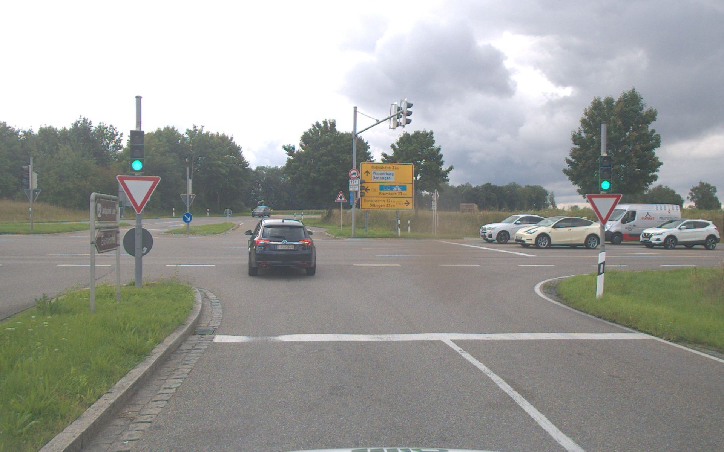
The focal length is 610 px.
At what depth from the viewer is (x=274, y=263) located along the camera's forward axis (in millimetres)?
15530

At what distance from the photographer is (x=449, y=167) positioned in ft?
186

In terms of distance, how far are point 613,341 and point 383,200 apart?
98.2ft

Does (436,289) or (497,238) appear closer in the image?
(436,289)

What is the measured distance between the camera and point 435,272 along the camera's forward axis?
60.7 feet

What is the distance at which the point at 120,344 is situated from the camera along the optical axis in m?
6.46

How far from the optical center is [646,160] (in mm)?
47563

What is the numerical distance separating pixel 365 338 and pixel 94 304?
14.5ft

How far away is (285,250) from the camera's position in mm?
15579

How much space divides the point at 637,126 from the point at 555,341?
45.4 metres

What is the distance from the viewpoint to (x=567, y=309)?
38.1 feet

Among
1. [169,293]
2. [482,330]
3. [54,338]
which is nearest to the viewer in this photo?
[54,338]

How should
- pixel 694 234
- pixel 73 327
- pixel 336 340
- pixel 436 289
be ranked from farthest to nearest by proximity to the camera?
pixel 694 234 → pixel 436 289 → pixel 336 340 → pixel 73 327

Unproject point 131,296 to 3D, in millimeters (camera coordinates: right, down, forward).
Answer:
(-4136, 1235, 10633)

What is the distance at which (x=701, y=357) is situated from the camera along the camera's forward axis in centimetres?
733

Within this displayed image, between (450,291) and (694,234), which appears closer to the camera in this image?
(450,291)

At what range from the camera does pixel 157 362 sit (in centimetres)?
622

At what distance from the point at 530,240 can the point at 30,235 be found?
2580 centimetres

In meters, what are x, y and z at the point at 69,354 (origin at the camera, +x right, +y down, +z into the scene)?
(-2.93, 1.24, 5.98)

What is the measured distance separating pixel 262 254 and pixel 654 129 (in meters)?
42.7

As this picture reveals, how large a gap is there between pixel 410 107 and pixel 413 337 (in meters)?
21.9

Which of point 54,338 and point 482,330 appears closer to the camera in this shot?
point 54,338

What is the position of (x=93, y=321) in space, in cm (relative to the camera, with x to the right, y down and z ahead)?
(-337, 116, 748)
